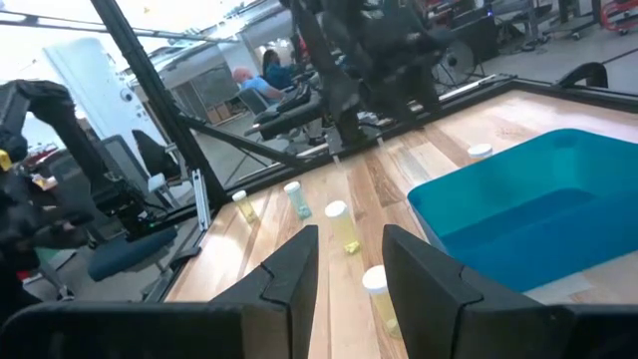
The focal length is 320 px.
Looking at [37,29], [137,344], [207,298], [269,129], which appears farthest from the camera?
[37,29]

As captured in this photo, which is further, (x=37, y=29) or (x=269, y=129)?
(x=37, y=29)

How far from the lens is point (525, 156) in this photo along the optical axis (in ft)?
1.146

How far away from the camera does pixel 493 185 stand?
358mm

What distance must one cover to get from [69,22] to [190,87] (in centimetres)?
124.0

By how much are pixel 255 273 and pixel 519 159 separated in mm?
364

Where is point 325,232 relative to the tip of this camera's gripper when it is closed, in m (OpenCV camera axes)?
(-0.003, 0.059, 0.378)

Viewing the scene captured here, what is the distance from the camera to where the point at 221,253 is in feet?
1.854

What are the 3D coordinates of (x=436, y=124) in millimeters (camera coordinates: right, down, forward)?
(251, -123, 705)

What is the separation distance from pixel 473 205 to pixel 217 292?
35.9 cm

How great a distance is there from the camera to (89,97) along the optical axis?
319.6 cm

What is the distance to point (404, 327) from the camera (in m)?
0.086

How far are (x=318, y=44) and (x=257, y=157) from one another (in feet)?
1.112

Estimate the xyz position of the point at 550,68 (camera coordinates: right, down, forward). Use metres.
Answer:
(2.406, -1.177, 3.359)

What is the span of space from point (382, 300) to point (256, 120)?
1.234 meters

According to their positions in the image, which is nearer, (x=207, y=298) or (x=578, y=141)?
(x=578, y=141)

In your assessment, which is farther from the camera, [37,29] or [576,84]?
[37,29]

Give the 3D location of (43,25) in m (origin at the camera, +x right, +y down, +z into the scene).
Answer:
(-2.518, -1.412, 2.922)

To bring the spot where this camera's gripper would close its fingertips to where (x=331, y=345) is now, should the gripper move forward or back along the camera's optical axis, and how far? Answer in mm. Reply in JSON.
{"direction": "forward", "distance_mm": 191}

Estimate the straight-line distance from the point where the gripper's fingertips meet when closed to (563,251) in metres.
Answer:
0.233

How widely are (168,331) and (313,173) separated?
2.321 ft

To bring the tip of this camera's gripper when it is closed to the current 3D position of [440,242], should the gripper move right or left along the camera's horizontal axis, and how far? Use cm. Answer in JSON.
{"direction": "right", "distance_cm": 9.5}

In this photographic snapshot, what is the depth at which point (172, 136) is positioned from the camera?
0.733 metres

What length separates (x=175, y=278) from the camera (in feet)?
1.812

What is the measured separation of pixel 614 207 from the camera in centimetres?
23.9

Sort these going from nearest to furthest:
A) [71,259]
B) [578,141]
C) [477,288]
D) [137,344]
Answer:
[137,344] < [477,288] < [578,141] < [71,259]

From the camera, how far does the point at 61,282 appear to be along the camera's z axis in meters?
2.911
